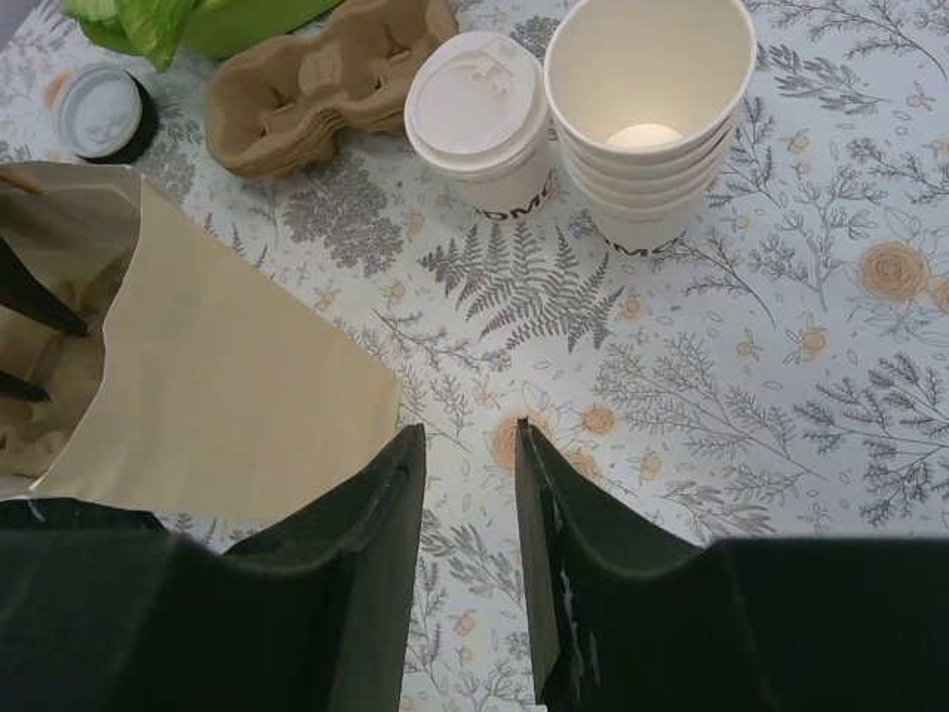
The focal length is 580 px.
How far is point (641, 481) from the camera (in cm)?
38.6
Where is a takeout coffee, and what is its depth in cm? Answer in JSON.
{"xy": [478, 126], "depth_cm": 33.5}
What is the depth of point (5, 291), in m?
0.24
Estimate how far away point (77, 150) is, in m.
0.54
